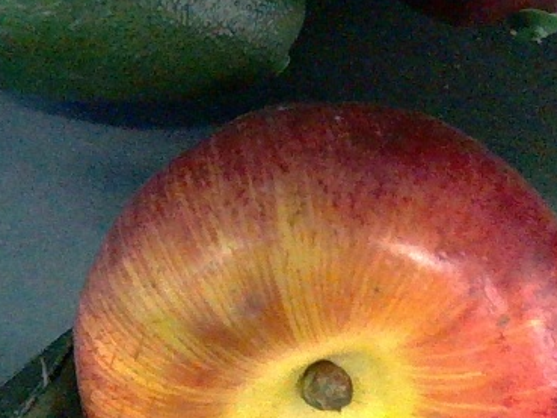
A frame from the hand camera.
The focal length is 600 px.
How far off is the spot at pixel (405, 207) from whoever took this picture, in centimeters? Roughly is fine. 7 centimeters
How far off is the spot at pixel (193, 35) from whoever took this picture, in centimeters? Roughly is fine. 9 centimeters
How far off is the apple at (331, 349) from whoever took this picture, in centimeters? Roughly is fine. 7 centimeters
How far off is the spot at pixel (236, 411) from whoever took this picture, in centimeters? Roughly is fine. 7 centimeters
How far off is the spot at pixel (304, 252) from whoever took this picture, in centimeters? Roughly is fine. 7 centimeters
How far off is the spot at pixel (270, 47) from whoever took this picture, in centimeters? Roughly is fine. 10 centimeters
